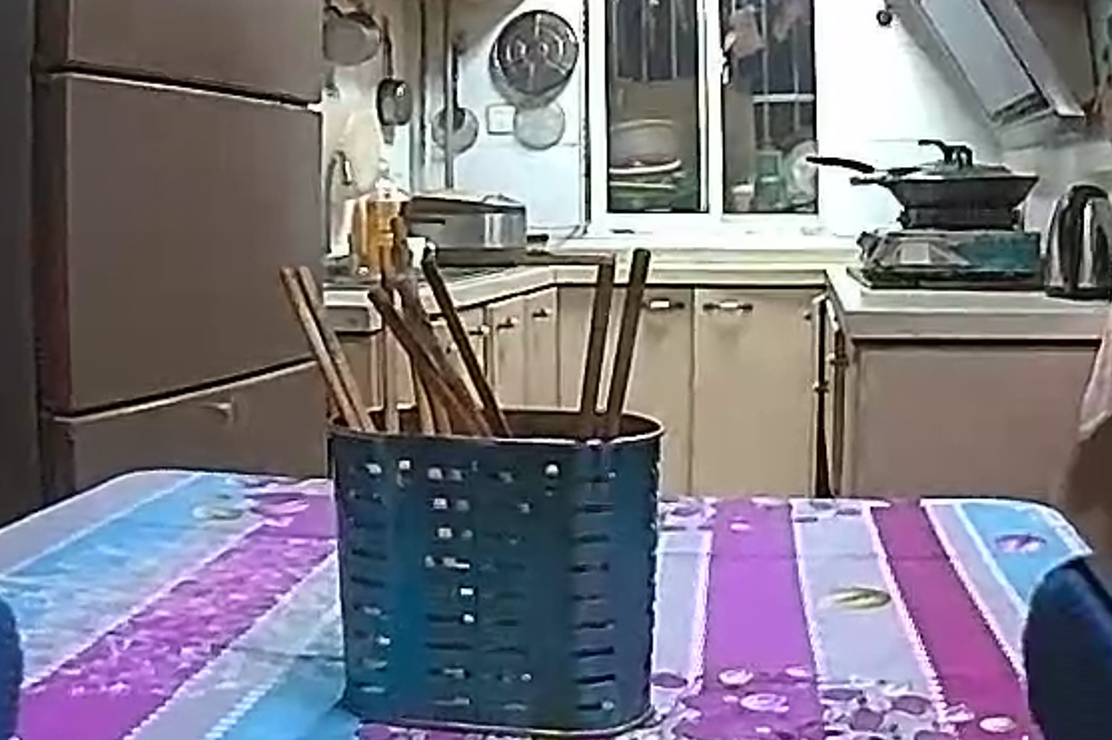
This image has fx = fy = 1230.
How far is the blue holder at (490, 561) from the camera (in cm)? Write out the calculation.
True size ≈ 14.2 cm
Edge pixels: (340, 570), (653, 570)
Size in pixels = 653 − 340 = 313 px
Distance = focal length × true size / size in pixels = 1230 × 14.2 / 313 = 55.8 cm
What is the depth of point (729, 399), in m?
3.42
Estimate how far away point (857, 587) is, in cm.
72.7
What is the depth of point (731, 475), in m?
3.44
